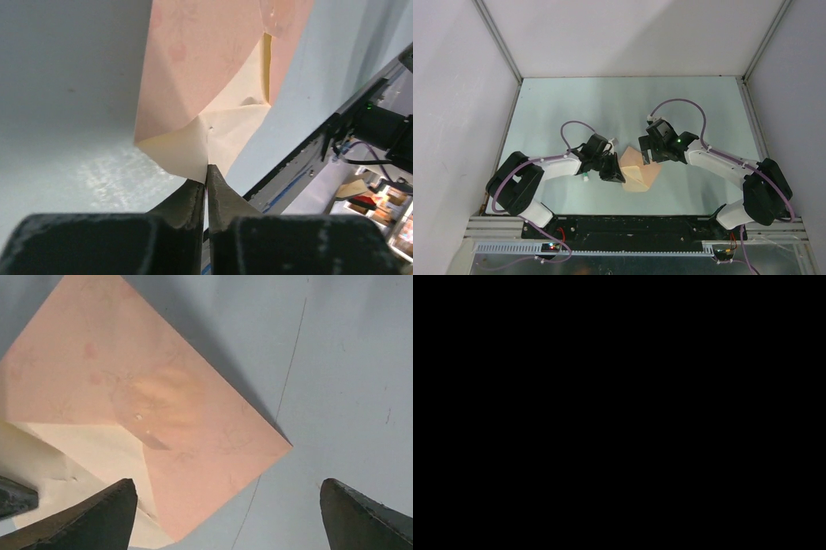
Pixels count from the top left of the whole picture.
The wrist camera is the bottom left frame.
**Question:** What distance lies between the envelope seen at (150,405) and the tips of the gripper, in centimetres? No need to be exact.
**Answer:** ~9 cm

